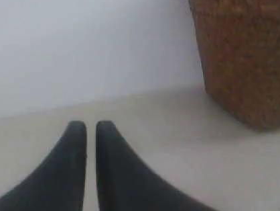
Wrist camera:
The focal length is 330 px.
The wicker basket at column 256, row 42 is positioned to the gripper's right.
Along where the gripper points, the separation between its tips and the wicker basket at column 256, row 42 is 34.4cm.
